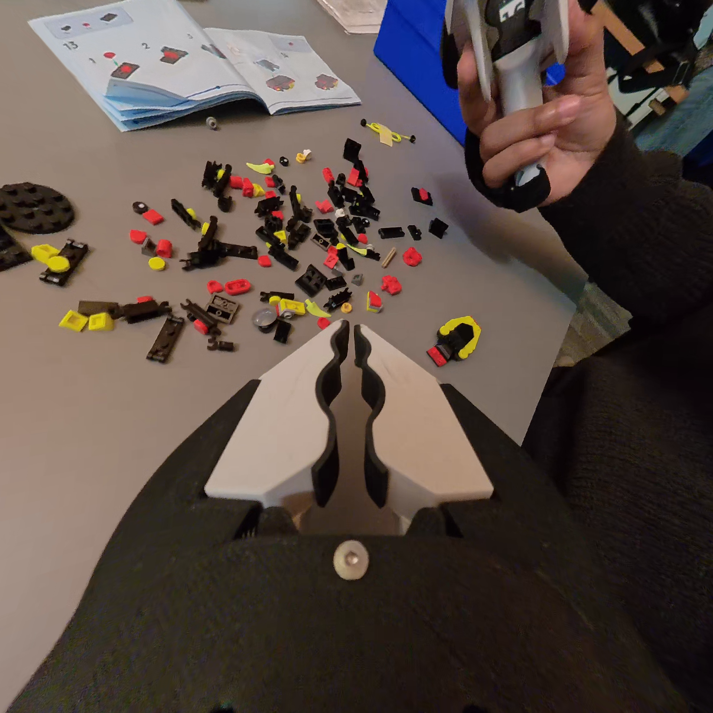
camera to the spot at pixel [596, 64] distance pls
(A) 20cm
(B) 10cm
A
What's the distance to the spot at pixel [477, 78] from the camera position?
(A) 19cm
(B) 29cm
A
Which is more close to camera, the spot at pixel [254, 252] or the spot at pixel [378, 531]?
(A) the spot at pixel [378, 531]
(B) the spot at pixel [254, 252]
A
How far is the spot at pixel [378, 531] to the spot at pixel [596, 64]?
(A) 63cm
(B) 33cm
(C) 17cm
B
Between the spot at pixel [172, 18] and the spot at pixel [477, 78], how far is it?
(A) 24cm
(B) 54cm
A
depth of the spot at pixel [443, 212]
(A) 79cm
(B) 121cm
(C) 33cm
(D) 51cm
C
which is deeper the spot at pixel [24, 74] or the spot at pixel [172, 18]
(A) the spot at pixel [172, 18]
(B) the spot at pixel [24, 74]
A
